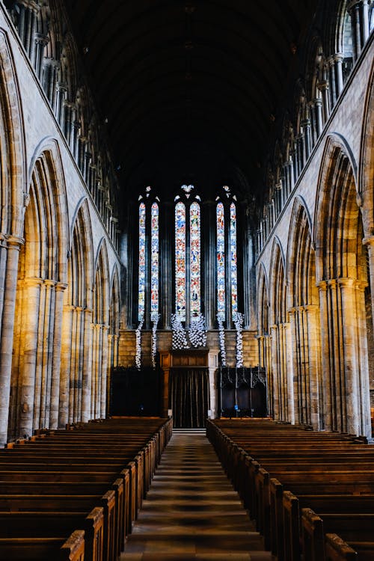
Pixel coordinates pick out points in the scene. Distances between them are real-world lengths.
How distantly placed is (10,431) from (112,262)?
44.1ft

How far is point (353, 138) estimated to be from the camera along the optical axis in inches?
518

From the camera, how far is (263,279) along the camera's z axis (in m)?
26.9

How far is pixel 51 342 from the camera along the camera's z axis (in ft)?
51.1

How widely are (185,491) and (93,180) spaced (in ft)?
48.9

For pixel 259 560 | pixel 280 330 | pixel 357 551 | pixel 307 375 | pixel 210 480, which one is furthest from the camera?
pixel 280 330

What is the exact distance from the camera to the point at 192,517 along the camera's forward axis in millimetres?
7074

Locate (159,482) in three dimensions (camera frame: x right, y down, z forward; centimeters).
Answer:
(-48, 356, 1007)

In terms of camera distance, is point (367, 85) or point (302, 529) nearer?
point (302, 529)

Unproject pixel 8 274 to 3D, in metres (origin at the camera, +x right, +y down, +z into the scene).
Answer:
(-3.69, -0.13, 11.80)

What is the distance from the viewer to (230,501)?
8.16 m

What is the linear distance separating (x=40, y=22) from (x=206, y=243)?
1680 cm

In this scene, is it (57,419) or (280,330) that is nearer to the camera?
(57,419)

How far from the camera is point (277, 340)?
24000 millimetres

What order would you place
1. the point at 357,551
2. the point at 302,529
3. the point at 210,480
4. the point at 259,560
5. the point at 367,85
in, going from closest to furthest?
1. the point at 357,551
2. the point at 302,529
3. the point at 259,560
4. the point at 210,480
5. the point at 367,85

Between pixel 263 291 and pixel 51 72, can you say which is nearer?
pixel 51 72

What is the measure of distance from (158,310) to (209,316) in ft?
8.46

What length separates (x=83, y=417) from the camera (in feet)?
66.4

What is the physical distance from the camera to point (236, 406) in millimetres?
25469

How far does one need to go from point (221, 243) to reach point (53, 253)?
15.3 meters

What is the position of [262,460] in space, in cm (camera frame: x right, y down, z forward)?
(93, 221, 701)

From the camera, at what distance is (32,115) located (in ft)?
43.4

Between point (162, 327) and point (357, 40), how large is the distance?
726 inches
